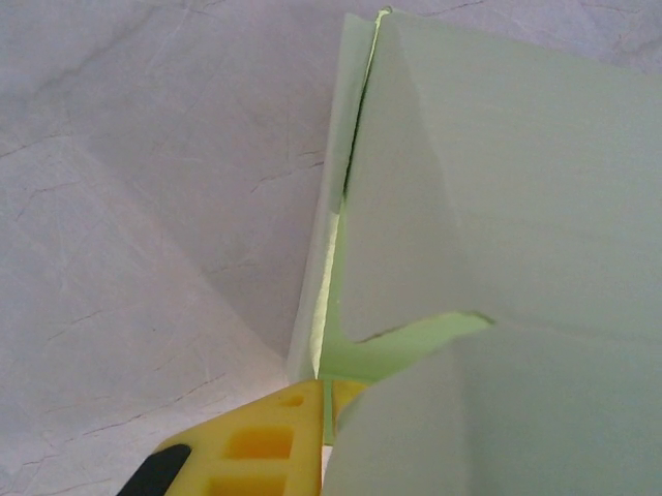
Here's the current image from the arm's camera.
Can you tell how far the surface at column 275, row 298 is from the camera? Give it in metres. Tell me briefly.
About 0.136 m from the camera.
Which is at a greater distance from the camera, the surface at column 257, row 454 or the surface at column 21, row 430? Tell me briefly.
It would be the surface at column 21, row 430.
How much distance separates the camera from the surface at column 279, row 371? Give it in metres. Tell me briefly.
About 0.134 m from the camera.
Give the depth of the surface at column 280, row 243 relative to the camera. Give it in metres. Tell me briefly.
The surface at column 280, row 243 sits about 0.137 m away.
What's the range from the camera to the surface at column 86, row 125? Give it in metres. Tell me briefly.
It's roughly 0.129 m from the lens.
